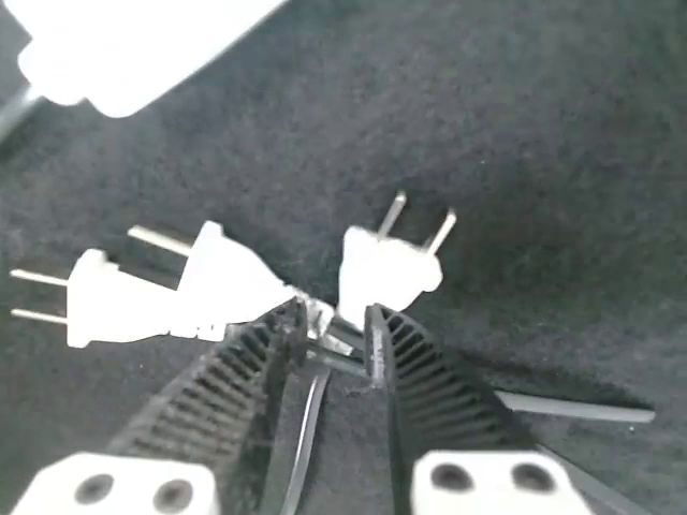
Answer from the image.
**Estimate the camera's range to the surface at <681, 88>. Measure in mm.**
Approx. 91 millimetres.

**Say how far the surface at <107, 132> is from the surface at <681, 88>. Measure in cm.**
Approx. 11.2 centimetres.

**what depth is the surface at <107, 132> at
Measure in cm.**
Approx. 10.1 centimetres.

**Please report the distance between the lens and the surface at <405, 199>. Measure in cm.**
Approx. 10.6 centimetres.

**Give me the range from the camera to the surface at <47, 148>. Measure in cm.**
Approx. 10.3 centimetres.

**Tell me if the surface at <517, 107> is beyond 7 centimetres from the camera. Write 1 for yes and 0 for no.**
1

